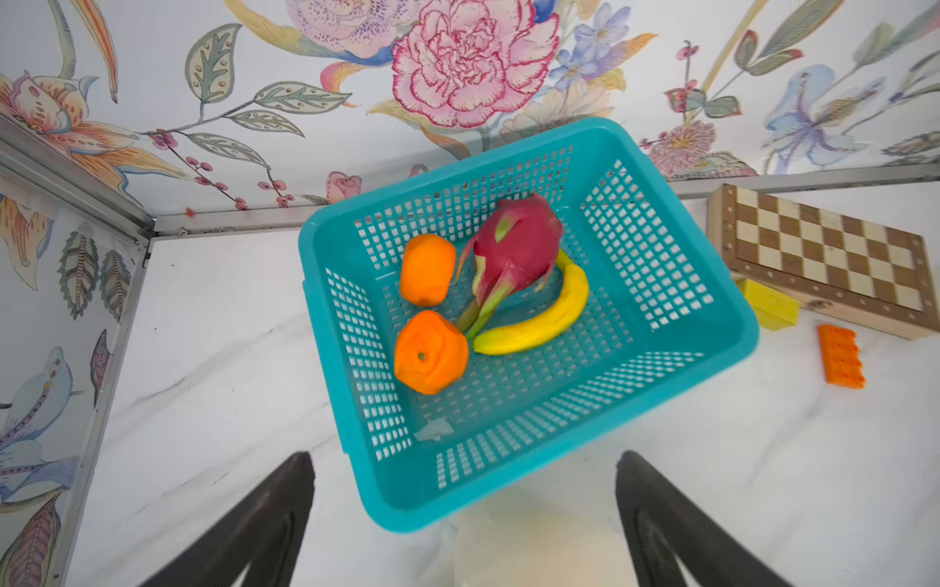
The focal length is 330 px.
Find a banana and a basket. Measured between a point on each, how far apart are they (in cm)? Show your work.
Banana: at (520, 337), depth ≈ 34.6 cm
Basket: at (664, 327), depth ≈ 35.7 cm
Difference across the image ≈ 15.8 cm
Depth difference = 35.7 - 34.6 = 1.1 cm
Total distance = √(difference across the image² + depth difference²) = √(15.8² + 1.1²) = 15.8 cm
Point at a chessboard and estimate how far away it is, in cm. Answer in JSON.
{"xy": [850, 265], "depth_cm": 38.9}
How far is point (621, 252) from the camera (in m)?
0.386
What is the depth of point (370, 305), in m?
0.374
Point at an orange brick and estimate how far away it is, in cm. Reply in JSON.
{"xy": [837, 339], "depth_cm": 37.8}
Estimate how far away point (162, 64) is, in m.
0.282
